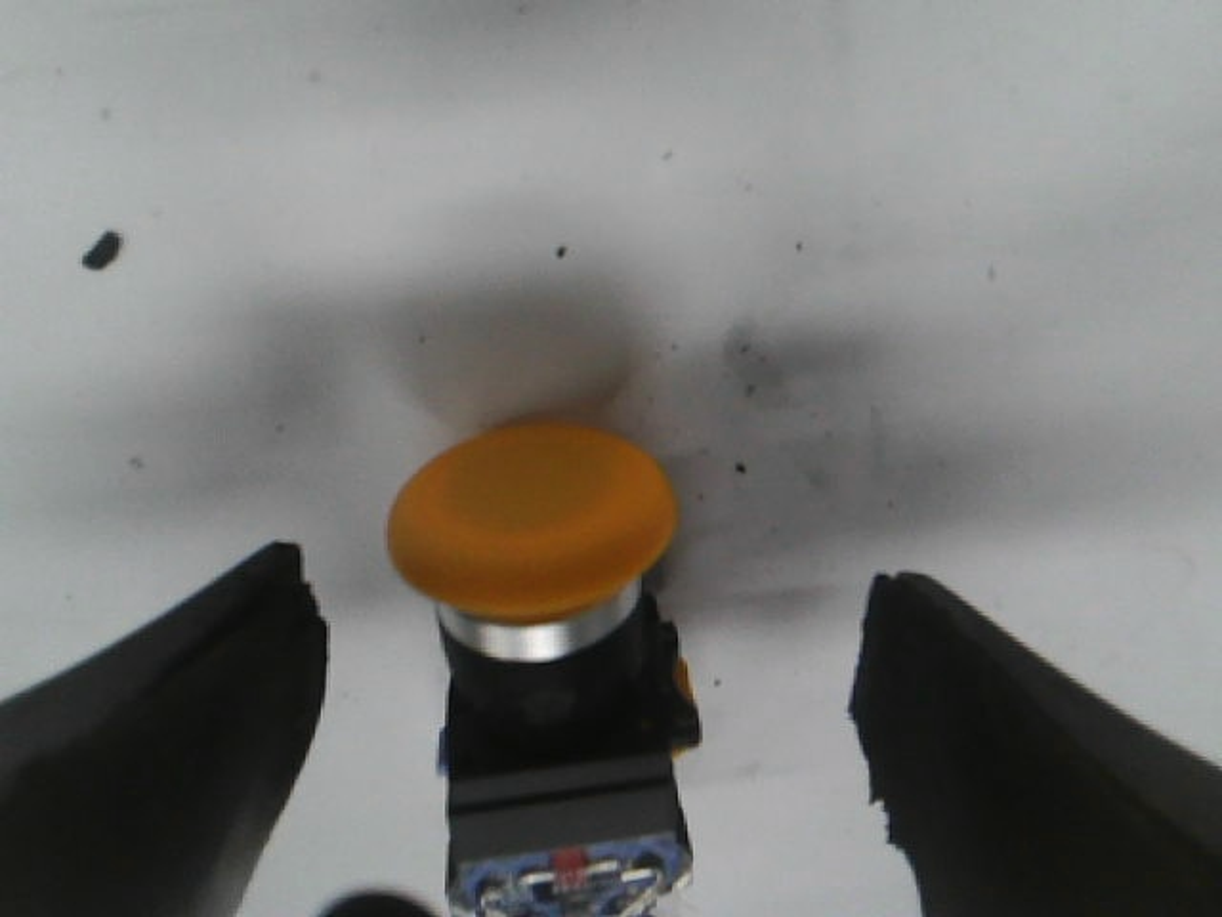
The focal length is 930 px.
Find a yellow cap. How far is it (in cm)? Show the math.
Position in the image: (527, 524)
Edge pixels: (409, 580), (655, 463)
Span in the image = sqrt((655 - 409)^2 + (580 - 463)^2) = 272 px
Physical span: about 3.6 cm
Distance from the camera = focal length * physical span / span in the image = 930 * 3.6 / 272 = 12.3 cm
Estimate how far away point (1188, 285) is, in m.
0.143
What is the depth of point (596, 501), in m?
0.120
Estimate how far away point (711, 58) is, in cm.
12.4
